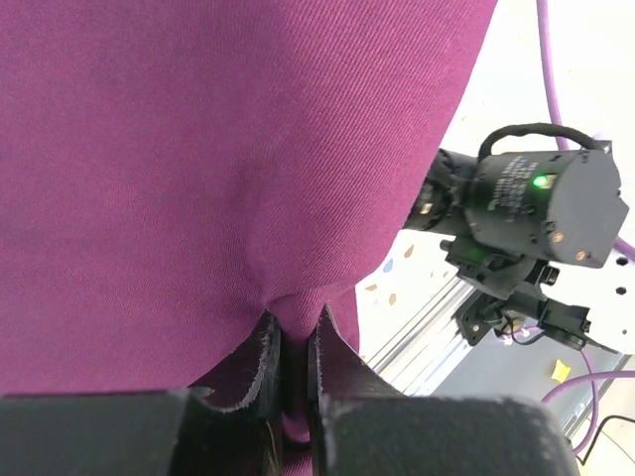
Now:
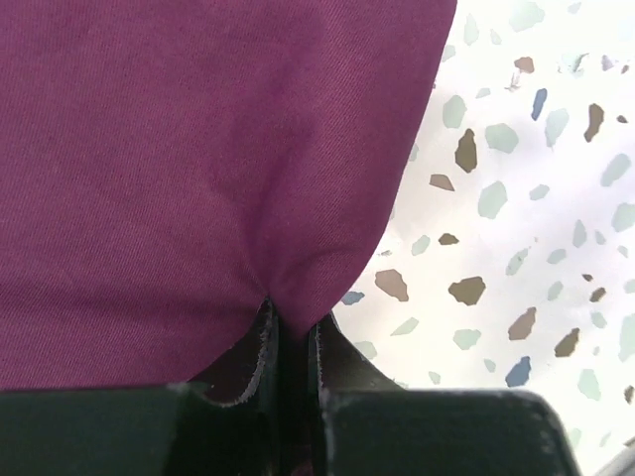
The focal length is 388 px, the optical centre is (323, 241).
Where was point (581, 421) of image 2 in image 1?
[412, 288]
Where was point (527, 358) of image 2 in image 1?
[392, 259]
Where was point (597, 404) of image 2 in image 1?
[419, 279]
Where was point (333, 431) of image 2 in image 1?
on the gripper
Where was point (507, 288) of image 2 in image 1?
hidden
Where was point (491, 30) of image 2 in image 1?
hidden
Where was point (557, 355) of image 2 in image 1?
[404, 257]
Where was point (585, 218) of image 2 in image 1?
hidden
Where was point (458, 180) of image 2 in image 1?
hidden
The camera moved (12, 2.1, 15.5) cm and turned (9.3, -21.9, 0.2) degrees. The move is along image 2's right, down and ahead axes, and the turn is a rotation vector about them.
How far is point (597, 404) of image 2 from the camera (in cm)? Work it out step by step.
In image 1: (419, 279)
Lens distortion: small
With the camera's turn undone = (419, 279) rotated by (-9.3, 21.9, -0.2) degrees = (611, 359)
Disparity in y = 359 - 404 = -45 px
Pixels from centre = 359 - 241 = 118 px
Depth = (focal length * move down - pixels from centre * move ahead) / disparity = (388 * 2.1 - 118 * 15.5) / (-45) = (814.8 - 1829) / (-45) = -1014.2 / (-45) = 22.5 cm
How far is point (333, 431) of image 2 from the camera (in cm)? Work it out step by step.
In image 1: it moves with the camera, so can't triangulate
Depth ~ 3.2 cm
